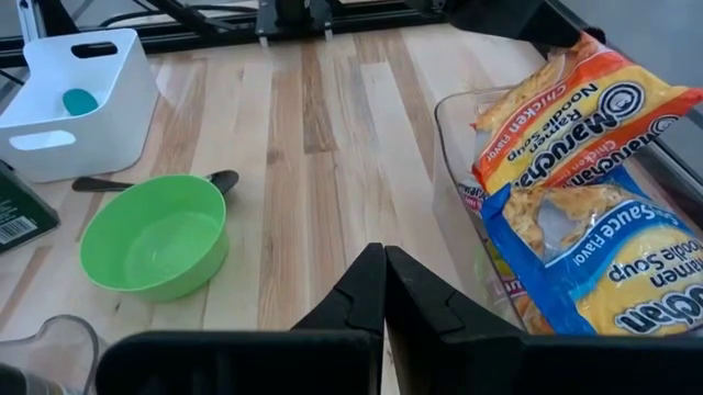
- The spot at (453, 99) farther than the spot at (575, 317) by?
- 120 millimetres farther.
- Where along the depth axis is the blue ramen packet located at (588, 258), counting from the camera?
- Around 189 millimetres.
- distance the blue ramen packet located at (588, 258) and the spot at (190, 250)
- roughly 312 millimetres
- How far is the spot at (402, 51) from me, looking through this camera?
- About 554 millimetres from the camera.
